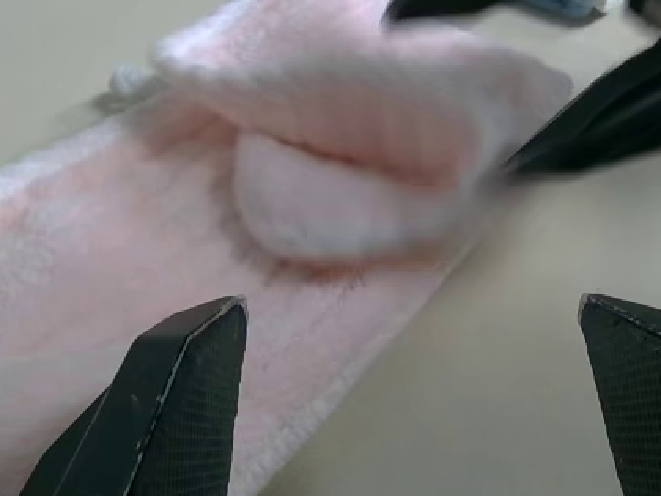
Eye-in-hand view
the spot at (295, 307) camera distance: 17 cm.
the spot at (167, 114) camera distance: 22 cm.
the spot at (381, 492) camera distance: 14 cm.
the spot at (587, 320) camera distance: 10 cm.
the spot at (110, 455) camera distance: 6 cm.
